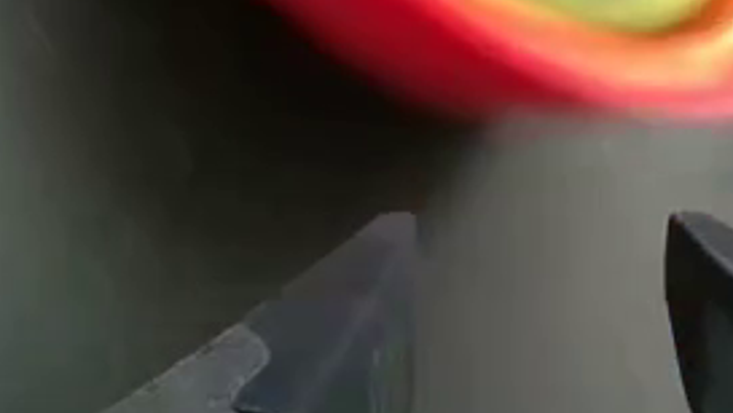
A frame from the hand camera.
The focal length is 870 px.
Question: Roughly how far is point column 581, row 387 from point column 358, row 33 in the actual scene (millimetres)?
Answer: 163 millimetres

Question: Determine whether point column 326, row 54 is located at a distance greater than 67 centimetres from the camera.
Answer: no

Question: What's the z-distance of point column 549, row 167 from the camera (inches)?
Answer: 13.1 inches

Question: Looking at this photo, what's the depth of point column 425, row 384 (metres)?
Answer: 0.279 metres

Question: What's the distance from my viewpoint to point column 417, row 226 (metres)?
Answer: 0.294 metres

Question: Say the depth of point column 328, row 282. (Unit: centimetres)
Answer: 8.7 centimetres

